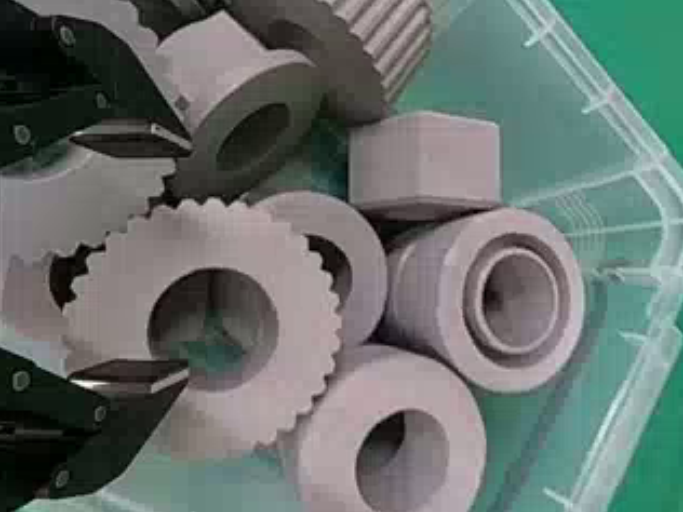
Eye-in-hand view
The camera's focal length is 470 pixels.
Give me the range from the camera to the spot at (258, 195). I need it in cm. 30.3 centimetres.
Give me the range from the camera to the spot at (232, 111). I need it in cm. 21.7 centimetres.
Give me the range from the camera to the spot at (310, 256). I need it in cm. 20.7 centimetres.
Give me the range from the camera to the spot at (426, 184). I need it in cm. 24.2 centimetres.
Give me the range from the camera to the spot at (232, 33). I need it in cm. 22.5 centimetres.
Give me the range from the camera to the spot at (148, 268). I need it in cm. 18.6 centimetres.
